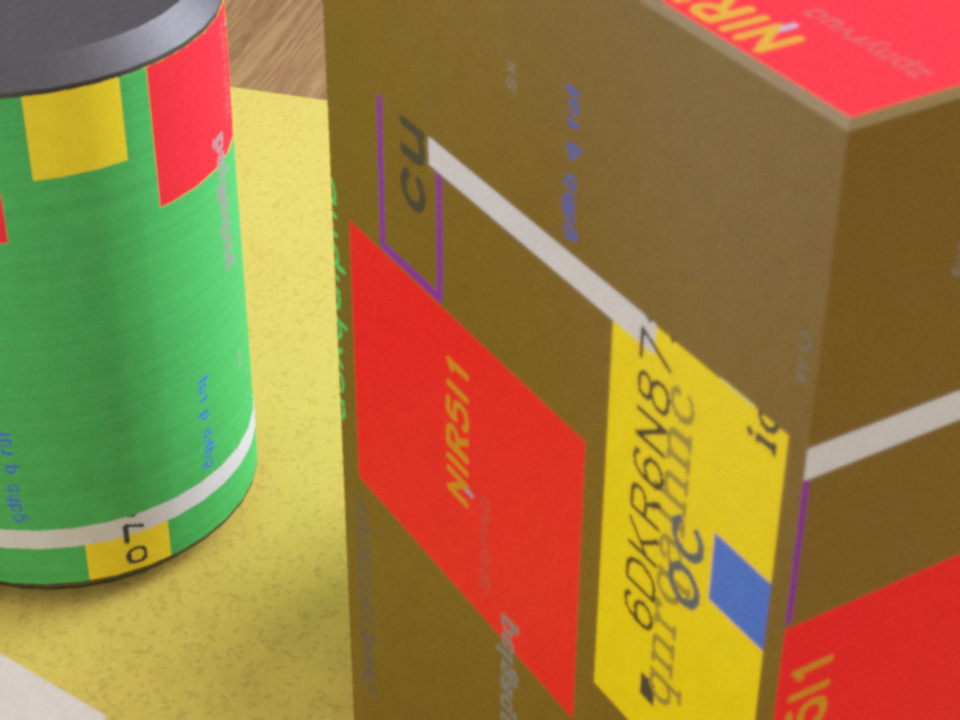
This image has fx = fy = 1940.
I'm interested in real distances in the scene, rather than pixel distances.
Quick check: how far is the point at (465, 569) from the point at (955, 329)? About 9.5 cm.
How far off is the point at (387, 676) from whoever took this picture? About 29.9 cm.
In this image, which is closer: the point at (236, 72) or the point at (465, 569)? The point at (465, 569).
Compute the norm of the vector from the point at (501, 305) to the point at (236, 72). About 178.0 cm.
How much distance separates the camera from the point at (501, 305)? About 22.8 cm.
